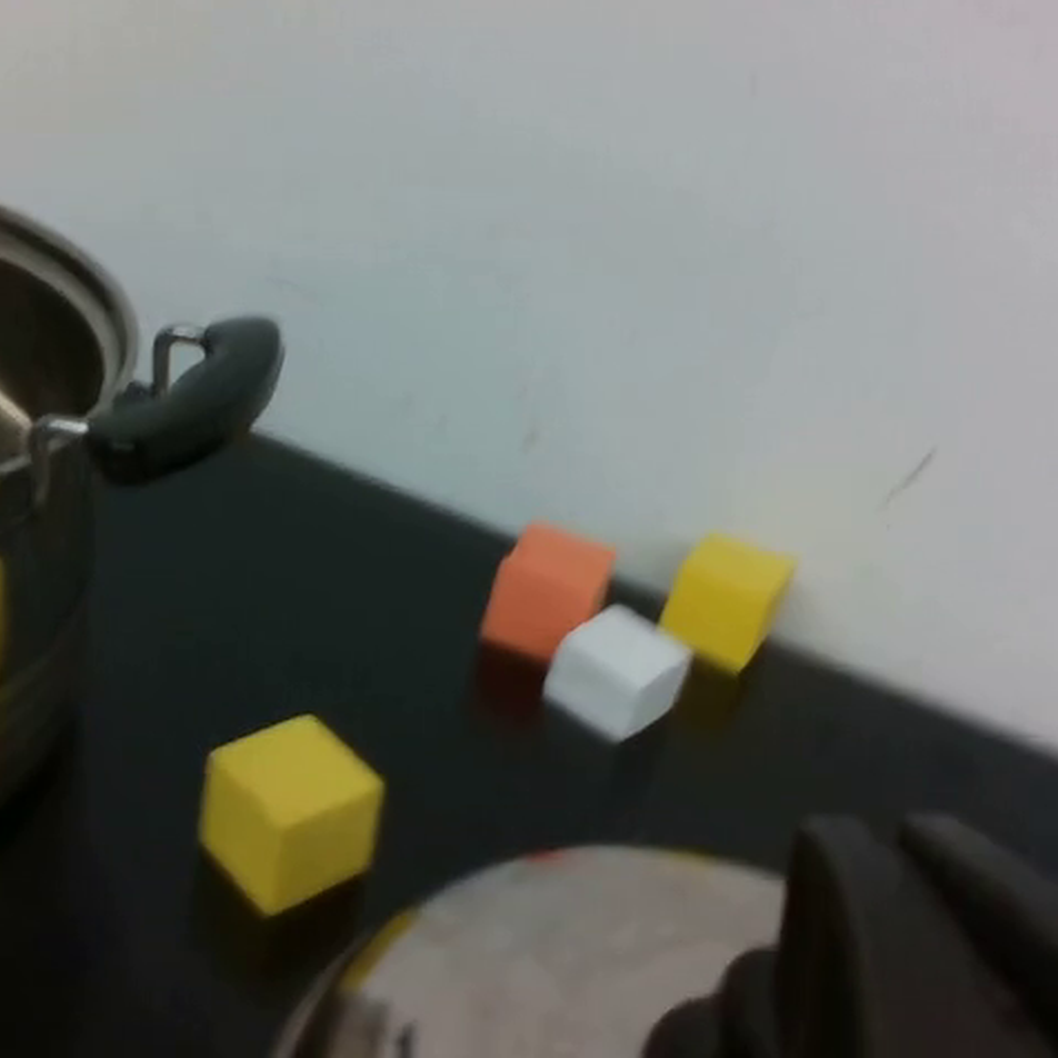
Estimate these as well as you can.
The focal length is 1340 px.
1. Planning a pinch grasp: is the yellow cube at pixel <292, 803> narrower than the 3.2 inches finger gap?
yes
2. Check whether the width of the white cube at pixel <616, 670> is under 4 inches.
yes
3. Guess how far the white cube at pixel <616, 670> is from the lens. No need to be exact. Don't use digits.
eighteen inches
4. If you stretched a string from the white cube at pixel <616, 670> straight to the yellow cube at pixel <292, 803>, how long would it be? No need to be exact. Don't use digits.
six inches
